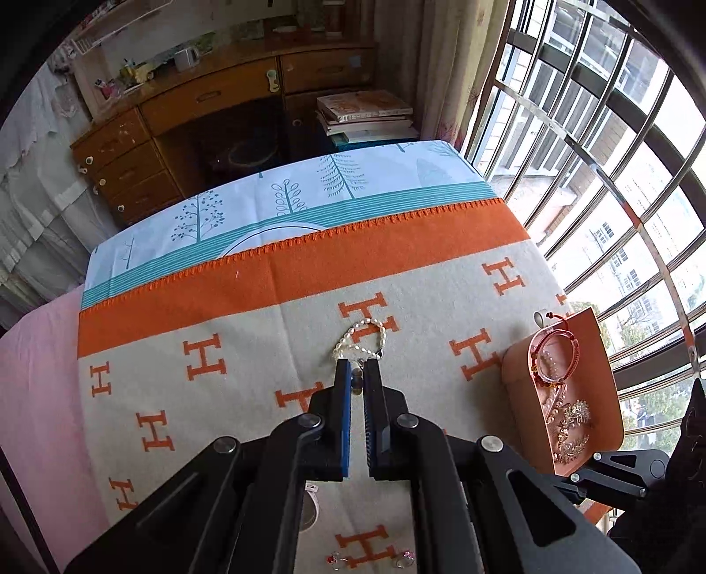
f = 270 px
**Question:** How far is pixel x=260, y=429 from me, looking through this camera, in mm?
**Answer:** approximately 216 mm

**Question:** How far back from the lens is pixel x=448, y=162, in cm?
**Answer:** approximately 37.7 cm

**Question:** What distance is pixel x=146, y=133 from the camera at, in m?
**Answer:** approximately 0.606 m

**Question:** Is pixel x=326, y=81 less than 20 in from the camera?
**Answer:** no

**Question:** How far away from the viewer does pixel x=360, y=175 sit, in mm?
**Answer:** approximately 355 mm

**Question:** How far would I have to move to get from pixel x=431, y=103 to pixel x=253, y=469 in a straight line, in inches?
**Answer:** approximately 30.2 in

